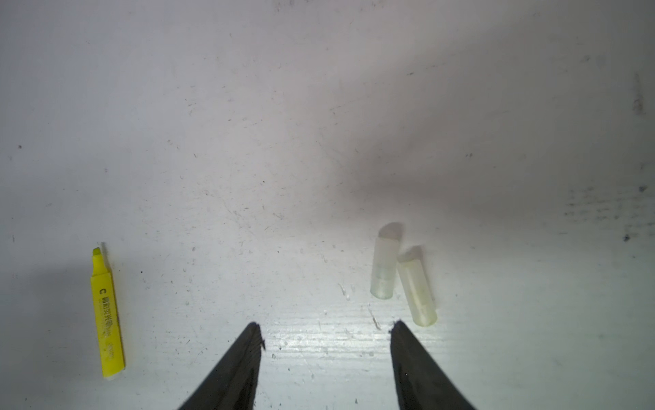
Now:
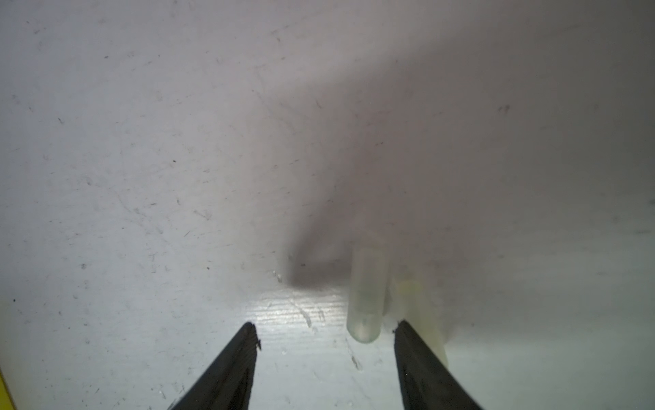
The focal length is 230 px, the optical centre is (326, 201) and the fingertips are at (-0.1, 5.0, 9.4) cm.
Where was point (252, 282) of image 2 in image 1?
[307, 262]
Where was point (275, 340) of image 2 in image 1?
[319, 304]
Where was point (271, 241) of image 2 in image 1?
[321, 234]
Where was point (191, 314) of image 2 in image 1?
[263, 284]
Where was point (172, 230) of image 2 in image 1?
[256, 226]
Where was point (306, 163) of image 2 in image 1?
[347, 185]
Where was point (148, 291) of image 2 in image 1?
[235, 267]
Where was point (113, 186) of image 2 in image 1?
[222, 196]
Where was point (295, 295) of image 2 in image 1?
[335, 271]
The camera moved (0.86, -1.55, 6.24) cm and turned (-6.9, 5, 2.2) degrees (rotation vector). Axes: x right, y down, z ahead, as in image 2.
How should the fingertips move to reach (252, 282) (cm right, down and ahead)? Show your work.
In image 1: (307, 262)
Lens distortion: small
Corrected for the turn = (307, 262) rotated by (6.9, -5, -2.2) degrees = (289, 235)
Shift in y = 235 - 282 = -47 px
Pixels from centre = 235 - 201 = 34 px
Depth = (focal length * move down - pixels from centre * move ahead) / shift = (230 * (-1.55) - 34 * 6.24) / (-47) = (-356.5 - 212.16) / (-47) = -568.66 / (-47) = 12.1 cm
Right of the camera ≈ -3.9 cm
Down from the camera ≈ 4.0 cm
Offset = (right, down, depth) - fingertips = (-3.9, 4.0, 12.1) - (-0.1, 5.0, 9.4) = (-3.8, -1.0, 2.7) cm
Between the fingers? no
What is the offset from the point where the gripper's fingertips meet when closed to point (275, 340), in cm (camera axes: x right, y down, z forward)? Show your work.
In image 1: (319, 304)
Lens distortion: small
Corrected for the turn = (319, 304) rotated by (6.9, -5, -2.2) degrees = (303, 273)
Shift in y = 273 - 340 = -67 px
Pixels from centre = 273 - 201 = 72 px
Depth = (focal length * move down - pixels from centre * move ahead) / shift = (230 * (-1.55) - 72 * 6.24) / (-67) = (-356.5 - 449.28) / (-67) = -805.78 / (-67) = 12.0 cm
Right of the camera ≈ -2.7 cm
Down from the camera ≈ 6.8 cm
Offset = (right, down, depth) - fingertips = (-2.7, 6.8, 12.0) - (-0.1, 5.0, 9.4) = (-2.6, 1.8, 2.6) cm
Between the fingers? no
